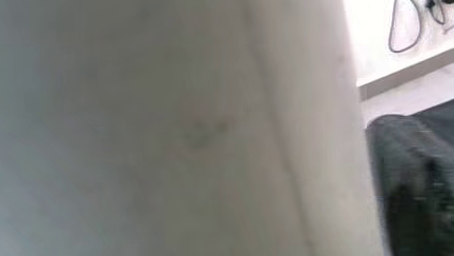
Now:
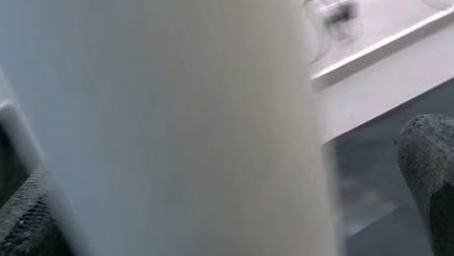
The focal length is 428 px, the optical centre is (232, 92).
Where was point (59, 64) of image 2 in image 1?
out of view
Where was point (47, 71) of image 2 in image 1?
out of view
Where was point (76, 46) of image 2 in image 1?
out of view
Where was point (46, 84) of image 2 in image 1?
out of view
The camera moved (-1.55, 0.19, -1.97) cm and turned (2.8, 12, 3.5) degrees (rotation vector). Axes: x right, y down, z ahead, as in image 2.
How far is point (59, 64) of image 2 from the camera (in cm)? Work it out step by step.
Match in image 1: out of view, so can't triangulate
Depth: about 5.2 cm
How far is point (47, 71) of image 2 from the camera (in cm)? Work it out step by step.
Match in image 1: out of view, so can't triangulate
Depth: about 5.3 cm
